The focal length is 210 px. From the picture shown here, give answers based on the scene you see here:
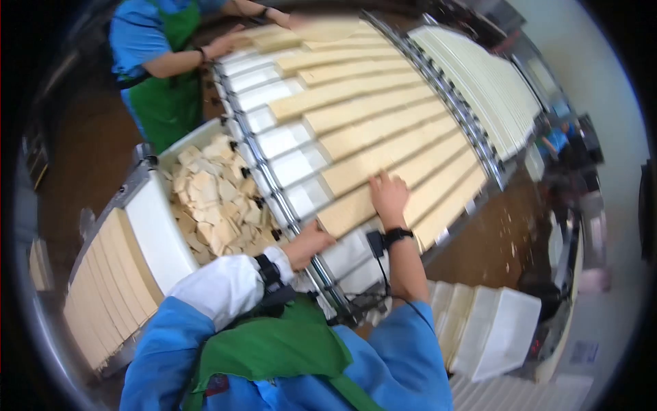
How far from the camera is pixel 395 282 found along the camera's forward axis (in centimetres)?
41.9

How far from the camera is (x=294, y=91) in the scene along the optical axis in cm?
59.8

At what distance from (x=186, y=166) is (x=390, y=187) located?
31.00 inches

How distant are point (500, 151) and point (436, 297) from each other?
37.97 inches

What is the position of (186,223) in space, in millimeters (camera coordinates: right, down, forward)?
(-538, 40, 618)

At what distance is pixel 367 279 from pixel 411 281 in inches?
7.86

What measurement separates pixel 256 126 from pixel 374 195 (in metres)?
0.408

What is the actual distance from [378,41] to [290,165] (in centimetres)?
82.6

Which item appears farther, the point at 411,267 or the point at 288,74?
the point at 288,74

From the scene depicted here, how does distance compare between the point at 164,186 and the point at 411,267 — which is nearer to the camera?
the point at 411,267

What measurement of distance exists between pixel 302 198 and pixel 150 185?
0.510 meters

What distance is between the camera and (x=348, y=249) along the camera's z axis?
1.907 feet

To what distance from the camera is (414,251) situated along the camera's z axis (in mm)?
440

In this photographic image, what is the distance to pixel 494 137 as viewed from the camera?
995mm

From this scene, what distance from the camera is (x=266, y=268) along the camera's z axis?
13.87 inches

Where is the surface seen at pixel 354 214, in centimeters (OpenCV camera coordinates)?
(4.8, 0.5, 55.0)

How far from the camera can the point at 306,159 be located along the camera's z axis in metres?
0.596

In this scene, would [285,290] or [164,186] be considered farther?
[164,186]

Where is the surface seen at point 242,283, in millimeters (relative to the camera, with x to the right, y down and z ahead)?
(-150, 113, 303)

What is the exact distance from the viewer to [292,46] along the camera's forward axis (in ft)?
2.033

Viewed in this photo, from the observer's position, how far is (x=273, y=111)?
0.564 m
